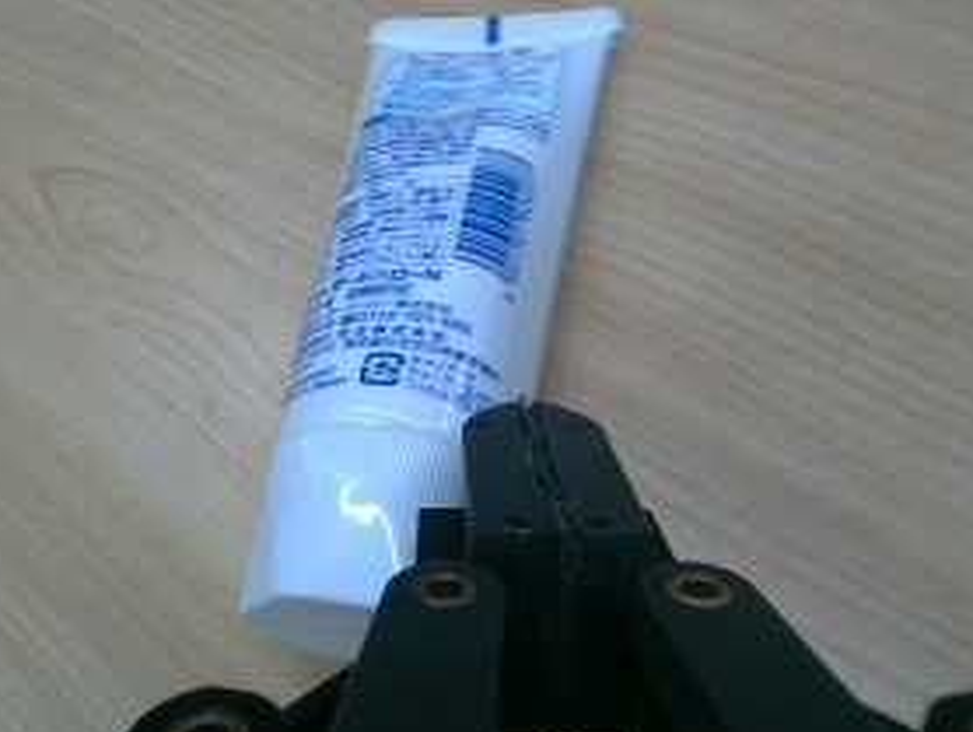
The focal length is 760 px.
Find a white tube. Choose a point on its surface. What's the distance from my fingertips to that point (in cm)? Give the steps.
Where the fingertips would meet: at (520, 460), depth ~ 11.2 cm
White tube: at (432, 295), depth ~ 12.6 cm
Forward = object depth - fingertip depth = 12.6 - 11.2 = 1.4 cm
Right of the fingertips ~ -1.4 cm
Down from the fingertips ~ -2.6 cm
Total distance = sqrt(forward**2 + right**2 + down**2) = sqrt(1.4**2 + (-1.4)**2 + (-2.6)**2) = 3.3 cm
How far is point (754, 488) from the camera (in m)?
0.137
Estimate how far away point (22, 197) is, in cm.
19.2
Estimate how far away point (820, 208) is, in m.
0.161
